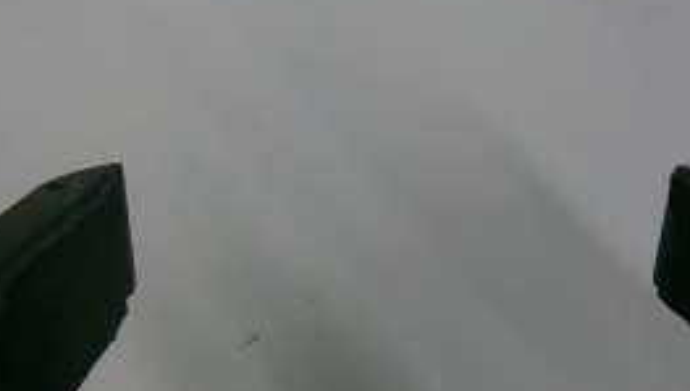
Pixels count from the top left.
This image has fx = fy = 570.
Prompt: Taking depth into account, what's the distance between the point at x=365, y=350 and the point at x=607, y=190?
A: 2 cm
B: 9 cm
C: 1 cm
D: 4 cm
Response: B

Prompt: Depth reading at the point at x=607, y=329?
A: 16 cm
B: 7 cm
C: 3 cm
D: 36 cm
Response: A

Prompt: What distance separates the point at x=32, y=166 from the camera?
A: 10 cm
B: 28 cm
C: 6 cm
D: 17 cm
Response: D

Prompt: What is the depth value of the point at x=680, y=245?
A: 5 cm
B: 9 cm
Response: B

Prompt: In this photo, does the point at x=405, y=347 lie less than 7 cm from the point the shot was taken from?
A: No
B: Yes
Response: A

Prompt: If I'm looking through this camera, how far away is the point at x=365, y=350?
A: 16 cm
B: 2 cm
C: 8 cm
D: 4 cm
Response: A

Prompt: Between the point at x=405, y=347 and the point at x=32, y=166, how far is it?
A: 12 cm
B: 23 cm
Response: A

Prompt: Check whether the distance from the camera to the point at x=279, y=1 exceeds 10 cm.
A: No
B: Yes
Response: B

